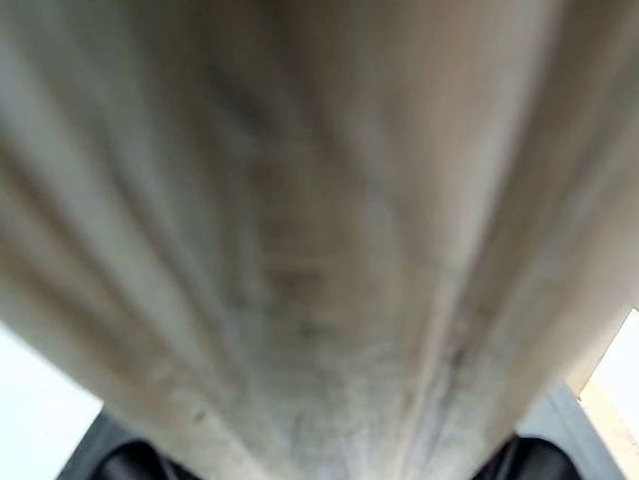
pixel [325, 221] z distance from camera = 5 centimeters.
pixel [301, 16] depth from viewpoint = 4 centimeters.
depth at pixel [15, 320] = 7 centimeters.
pixel [348, 398] camera depth = 5 centimeters.
sensor-to-pixel [272, 283] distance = 5 centimeters.
camera range to pixel [490, 27] = 5 centimeters.
pixel [272, 283] to pixel [490, 27] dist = 5 centimeters.
